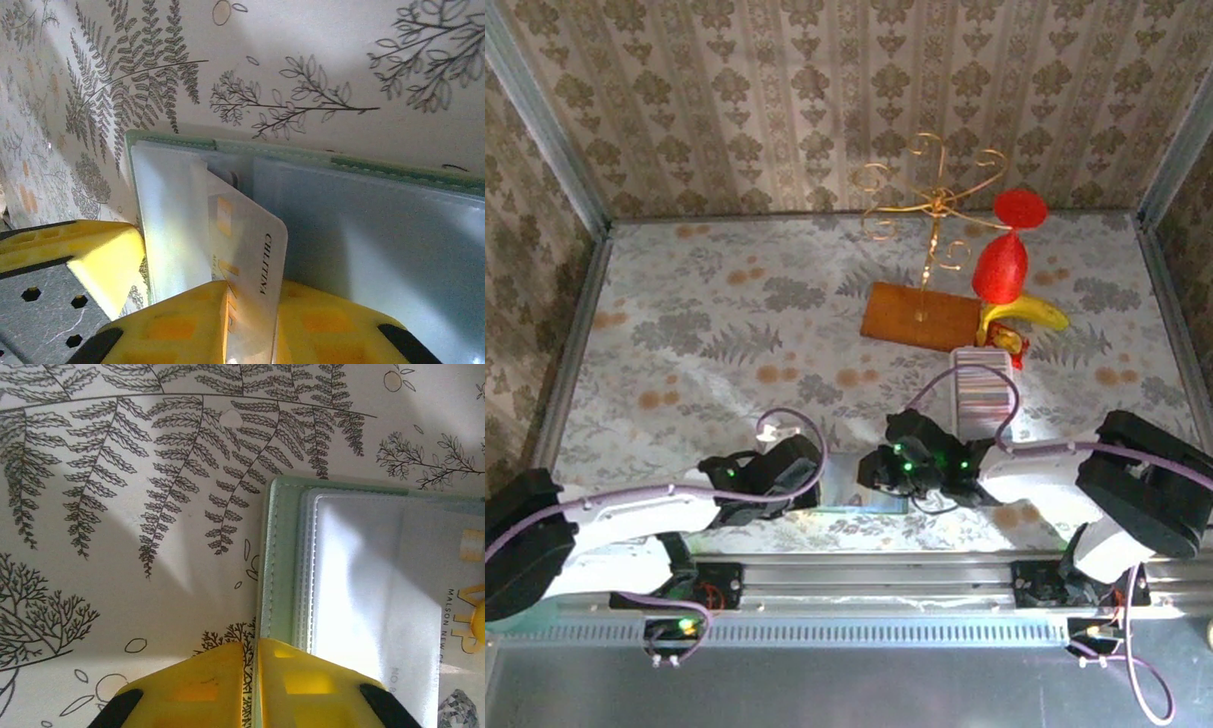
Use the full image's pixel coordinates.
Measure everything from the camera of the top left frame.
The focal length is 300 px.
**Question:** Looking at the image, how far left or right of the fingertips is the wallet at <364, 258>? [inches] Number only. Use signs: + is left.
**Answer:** -1.2

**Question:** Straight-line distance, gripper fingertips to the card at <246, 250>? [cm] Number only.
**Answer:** 1.8

